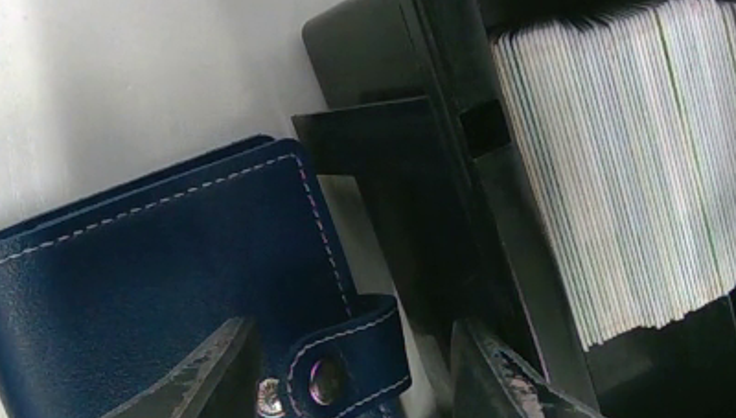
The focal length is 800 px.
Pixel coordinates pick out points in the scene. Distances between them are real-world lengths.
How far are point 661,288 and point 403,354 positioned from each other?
2.38 inches

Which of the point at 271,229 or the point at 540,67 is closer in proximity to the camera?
the point at 540,67

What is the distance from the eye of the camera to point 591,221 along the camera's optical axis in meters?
0.131

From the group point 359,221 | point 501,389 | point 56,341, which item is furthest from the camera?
point 359,221

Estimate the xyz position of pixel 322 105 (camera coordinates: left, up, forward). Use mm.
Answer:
(11, 24, 189)

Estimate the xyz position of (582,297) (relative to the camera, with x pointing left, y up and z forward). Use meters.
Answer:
(-0.035, -0.015, 0.131)

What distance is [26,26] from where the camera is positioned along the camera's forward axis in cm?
16.4

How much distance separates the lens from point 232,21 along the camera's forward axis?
0.589 ft

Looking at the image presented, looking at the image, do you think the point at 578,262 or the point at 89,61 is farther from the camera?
the point at 89,61

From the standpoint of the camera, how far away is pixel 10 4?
163mm

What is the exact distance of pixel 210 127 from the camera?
0.587 feet

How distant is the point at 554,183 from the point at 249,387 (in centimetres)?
6.0

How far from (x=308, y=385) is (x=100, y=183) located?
0.062 meters

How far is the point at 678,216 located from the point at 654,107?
0.064 feet

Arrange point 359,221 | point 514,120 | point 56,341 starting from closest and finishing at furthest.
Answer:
point 514,120 → point 56,341 → point 359,221

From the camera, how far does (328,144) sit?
0.171 meters

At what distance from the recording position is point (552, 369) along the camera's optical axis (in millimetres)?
125

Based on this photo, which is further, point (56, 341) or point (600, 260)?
point (56, 341)

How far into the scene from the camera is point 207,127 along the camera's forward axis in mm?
179

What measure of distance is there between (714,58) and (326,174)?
8.4cm

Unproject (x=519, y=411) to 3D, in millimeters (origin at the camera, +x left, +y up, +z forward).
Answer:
(-18, -25, 96)

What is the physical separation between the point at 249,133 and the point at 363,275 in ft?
0.144

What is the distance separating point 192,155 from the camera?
0.178 m
